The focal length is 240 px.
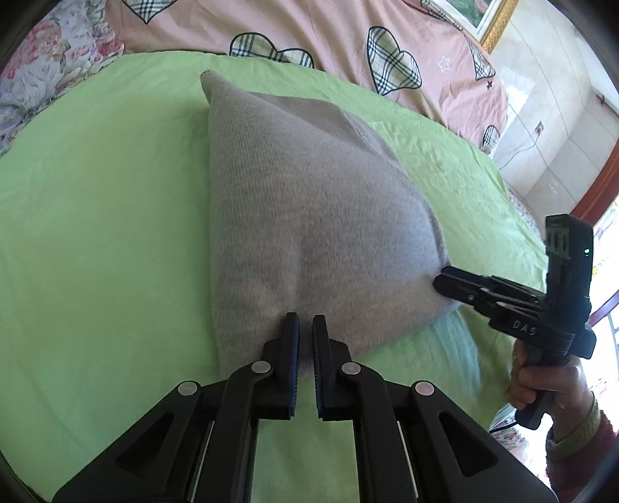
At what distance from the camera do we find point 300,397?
0.363 feet

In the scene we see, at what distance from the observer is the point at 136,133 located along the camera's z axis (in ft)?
0.592

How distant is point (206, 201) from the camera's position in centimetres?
16.9

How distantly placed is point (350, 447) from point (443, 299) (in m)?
0.140

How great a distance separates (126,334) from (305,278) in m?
0.106

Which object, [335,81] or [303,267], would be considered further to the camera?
[335,81]

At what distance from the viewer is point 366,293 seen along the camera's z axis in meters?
0.140

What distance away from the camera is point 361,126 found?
0.245m

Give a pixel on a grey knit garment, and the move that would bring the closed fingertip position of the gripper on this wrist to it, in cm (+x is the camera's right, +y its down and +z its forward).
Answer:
[309, 201], offset (0.3, -6.8, 0.5)

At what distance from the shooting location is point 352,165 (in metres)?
0.167

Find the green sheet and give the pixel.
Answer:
(96,231)

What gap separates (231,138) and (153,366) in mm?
147

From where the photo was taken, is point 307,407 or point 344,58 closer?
point 307,407

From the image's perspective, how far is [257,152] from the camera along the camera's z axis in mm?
135

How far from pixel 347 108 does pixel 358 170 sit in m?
0.334

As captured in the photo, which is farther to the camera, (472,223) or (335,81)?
(335,81)

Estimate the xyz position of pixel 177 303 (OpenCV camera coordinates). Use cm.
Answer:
(-7.3, 2.5, 11.9)

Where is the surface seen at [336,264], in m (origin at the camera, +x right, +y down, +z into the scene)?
(0.017, 0.003, 0.133)

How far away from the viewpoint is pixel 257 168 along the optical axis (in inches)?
5.17
